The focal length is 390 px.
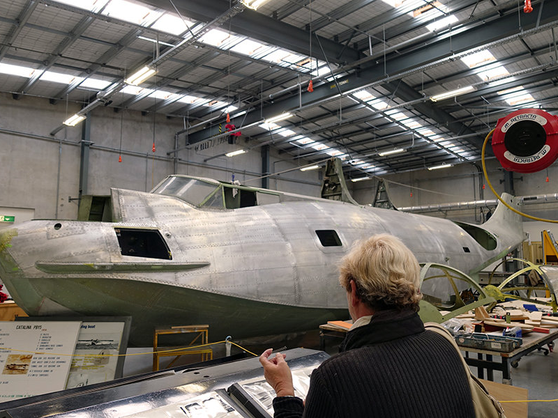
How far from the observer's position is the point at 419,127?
2110 centimetres

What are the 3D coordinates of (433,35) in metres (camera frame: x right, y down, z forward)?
(5.01, -5.61, 12.62)

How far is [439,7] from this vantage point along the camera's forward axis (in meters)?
11.7

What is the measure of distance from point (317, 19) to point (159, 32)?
195 inches

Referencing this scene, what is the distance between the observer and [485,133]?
2081cm

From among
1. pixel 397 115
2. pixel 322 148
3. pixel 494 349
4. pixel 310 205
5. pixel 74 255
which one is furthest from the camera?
pixel 322 148

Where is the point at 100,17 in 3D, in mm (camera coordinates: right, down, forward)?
(-4677, -5033, 10557)

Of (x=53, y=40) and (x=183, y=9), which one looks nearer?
(x=183, y=9)

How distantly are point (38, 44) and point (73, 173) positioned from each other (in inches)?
269

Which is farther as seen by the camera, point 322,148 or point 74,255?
point 322,148

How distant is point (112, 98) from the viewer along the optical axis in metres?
18.9

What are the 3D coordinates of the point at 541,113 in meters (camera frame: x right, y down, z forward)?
(2.69, -0.98, 3.95)

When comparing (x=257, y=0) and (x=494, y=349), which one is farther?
(x=257, y=0)

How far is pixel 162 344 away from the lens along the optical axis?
5.97 meters

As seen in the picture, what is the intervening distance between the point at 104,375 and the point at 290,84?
49.2 feet

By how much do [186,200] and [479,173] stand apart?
25673 millimetres

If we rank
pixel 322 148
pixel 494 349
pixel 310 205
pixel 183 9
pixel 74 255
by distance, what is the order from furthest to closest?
pixel 322 148 > pixel 183 9 > pixel 310 205 > pixel 74 255 > pixel 494 349

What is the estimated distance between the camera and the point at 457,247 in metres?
10.3

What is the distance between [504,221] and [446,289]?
6.50 m

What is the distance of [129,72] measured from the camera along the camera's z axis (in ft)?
52.9

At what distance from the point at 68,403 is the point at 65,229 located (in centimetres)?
355

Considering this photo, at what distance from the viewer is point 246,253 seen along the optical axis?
644 centimetres

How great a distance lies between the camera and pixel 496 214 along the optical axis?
14.2m
